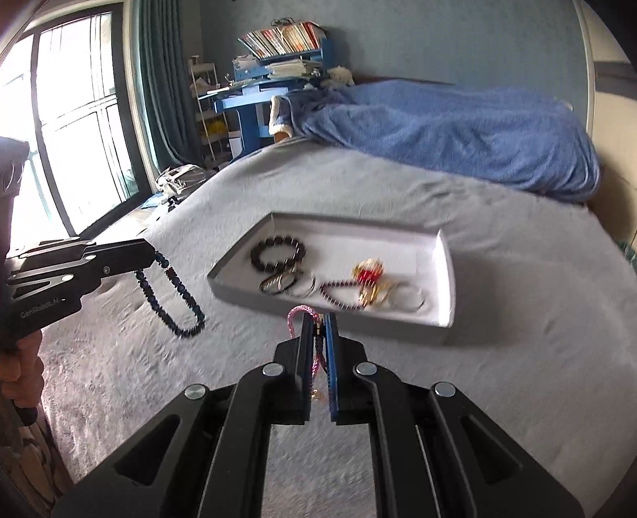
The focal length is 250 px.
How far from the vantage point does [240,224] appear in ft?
1.583

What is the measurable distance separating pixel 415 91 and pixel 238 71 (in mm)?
1414

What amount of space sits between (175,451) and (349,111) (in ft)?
3.579

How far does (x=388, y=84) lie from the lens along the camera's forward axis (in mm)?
960

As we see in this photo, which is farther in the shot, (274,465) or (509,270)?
(509,270)

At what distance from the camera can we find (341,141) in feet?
3.036

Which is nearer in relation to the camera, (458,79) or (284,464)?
(284,464)

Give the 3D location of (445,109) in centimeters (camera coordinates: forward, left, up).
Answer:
(79.6, -52.6, 61.5)

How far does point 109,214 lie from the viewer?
58.63 inches

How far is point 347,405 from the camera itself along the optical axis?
62 mm

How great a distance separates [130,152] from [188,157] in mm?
543

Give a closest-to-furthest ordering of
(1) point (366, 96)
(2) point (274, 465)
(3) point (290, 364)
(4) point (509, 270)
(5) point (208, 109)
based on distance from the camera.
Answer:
(3) point (290, 364) < (2) point (274, 465) < (4) point (509, 270) < (1) point (366, 96) < (5) point (208, 109)

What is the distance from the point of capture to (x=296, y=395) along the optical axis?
0.065 m

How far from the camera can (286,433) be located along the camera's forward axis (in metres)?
0.177

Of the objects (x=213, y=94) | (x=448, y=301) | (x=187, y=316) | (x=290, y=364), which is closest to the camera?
(x=290, y=364)

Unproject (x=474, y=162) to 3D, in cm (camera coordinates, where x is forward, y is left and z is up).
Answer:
(69.3, -54.0, 33.6)

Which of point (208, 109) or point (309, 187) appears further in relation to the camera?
point (208, 109)

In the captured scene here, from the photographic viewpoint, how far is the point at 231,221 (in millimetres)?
493

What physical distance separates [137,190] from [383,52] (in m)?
2.215

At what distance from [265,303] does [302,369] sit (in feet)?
0.692

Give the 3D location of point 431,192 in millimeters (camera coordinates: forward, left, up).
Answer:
(555, -278, 163)

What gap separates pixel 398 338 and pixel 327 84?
1.679m

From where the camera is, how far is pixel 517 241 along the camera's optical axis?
1.254ft
